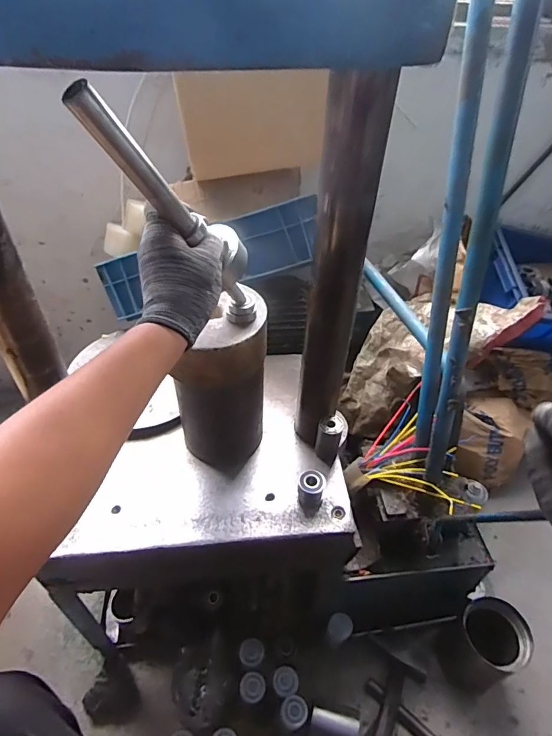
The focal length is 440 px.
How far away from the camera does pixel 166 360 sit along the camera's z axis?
16.23 inches

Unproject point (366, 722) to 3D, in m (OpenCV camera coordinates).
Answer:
(0.167, 0.655, 0.814)

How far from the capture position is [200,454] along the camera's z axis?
0.697m

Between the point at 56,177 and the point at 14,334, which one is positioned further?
the point at 56,177

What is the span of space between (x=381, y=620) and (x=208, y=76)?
105.6 cm

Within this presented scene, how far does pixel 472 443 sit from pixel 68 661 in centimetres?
102.0

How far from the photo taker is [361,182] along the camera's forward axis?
1.463 feet

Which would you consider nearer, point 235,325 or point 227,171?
point 235,325

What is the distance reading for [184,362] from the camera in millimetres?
552

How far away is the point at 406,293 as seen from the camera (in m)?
1.104

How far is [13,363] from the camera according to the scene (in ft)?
1.859

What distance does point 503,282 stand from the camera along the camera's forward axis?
1055 millimetres

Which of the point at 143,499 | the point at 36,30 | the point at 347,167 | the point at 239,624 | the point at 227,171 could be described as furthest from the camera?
the point at 239,624

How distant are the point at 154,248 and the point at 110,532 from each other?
1.357 ft

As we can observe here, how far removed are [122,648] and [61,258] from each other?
35.14 inches

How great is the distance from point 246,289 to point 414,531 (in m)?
0.503

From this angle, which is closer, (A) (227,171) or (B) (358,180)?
(B) (358,180)

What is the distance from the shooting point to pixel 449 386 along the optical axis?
611mm

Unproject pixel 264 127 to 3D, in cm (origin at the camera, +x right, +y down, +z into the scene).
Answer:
(-1.9, -40.1, 73.6)

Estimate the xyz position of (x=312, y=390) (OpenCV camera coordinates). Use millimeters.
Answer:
(54, 34, 661)

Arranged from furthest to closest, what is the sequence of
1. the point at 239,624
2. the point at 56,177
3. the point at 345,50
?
the point at 56,177
the point at 239,624
the point at 345,50

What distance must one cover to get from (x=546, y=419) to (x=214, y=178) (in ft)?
2.252

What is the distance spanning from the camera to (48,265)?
110.9 centimetres
